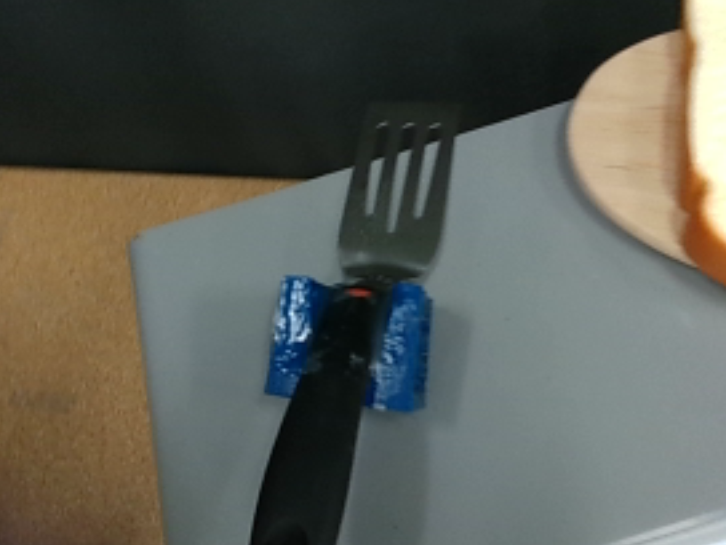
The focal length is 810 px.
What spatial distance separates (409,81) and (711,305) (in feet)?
0.988

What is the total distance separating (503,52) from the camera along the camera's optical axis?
1.681ft

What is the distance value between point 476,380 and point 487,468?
0.106 ft

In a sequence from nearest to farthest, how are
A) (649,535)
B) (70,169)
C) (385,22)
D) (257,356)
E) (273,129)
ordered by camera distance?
(649,535) → (257,356) → (385,22) → (273,129) → (70,169)

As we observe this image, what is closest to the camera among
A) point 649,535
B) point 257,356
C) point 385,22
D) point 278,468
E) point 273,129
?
point 278,468

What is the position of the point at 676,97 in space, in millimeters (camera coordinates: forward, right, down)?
(325, 125, -70)

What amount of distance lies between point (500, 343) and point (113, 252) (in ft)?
1.396

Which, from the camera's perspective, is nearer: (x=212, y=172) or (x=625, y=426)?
(x=625, y=426)

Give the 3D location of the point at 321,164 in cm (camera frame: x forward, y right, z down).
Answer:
(64.2, -3.3, -8.5)

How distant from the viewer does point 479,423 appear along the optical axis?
0.293 metres

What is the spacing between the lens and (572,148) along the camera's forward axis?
0.323m

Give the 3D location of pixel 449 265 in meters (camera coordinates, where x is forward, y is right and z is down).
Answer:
(0.323, 0.035, -0.003)

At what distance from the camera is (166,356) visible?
326 mm

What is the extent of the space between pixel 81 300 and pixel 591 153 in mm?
443

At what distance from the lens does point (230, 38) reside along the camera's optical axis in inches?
20.84

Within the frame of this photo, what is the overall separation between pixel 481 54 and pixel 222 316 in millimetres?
277

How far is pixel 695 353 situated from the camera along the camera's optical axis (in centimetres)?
29.2

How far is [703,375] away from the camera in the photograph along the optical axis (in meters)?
0.288

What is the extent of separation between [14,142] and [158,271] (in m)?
0.386

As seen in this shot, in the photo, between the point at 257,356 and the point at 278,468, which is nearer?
the point at 278,468

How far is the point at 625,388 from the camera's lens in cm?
29.1

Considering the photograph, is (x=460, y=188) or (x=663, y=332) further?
(x=460, y=188)

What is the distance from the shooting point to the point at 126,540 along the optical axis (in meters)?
0.544
